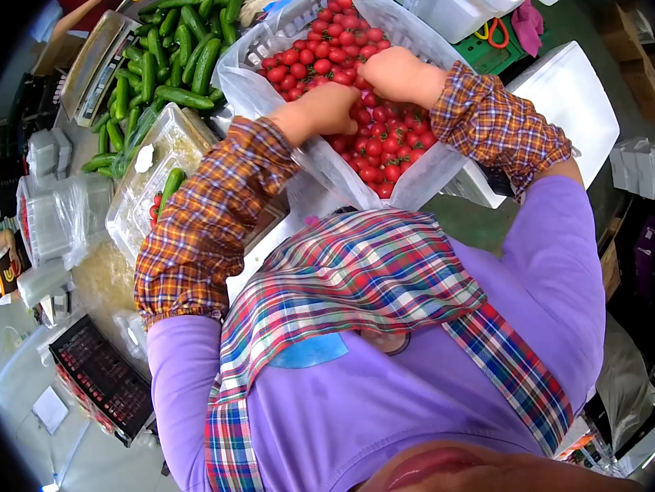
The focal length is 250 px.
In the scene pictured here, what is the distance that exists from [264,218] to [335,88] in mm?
274

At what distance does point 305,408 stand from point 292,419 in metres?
0.01

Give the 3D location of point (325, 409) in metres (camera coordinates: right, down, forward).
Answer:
(-0.003, 0.108, 0.141)

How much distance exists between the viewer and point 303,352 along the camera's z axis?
0.542ft

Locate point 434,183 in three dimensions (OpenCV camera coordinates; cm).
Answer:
(13.8, -8.1, 29.9)

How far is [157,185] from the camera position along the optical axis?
1.285 ft

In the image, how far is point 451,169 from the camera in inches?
11.51

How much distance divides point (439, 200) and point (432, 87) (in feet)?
3.40

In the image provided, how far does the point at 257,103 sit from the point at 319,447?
38.0 cm

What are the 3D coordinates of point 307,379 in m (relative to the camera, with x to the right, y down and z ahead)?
(-0.015, 0.091, 0.155)

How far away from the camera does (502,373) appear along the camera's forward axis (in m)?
0.12

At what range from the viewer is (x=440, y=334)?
16.2cm

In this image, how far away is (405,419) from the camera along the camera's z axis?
0.409 feet

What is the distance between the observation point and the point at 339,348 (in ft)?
0.55

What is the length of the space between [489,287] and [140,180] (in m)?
0.57

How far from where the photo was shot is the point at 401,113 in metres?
0.35

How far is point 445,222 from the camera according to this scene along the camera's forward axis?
1.21 metres
